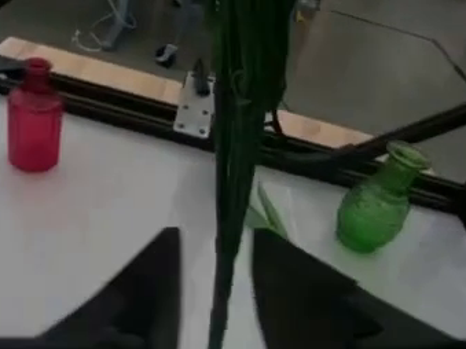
(1) Quick one: depth of the red vase at column 35, row 122 in centimetres?
Solution: 47.1
(2) The red vase at column 35, row 122, left of the hand or right of it?
Solution: left
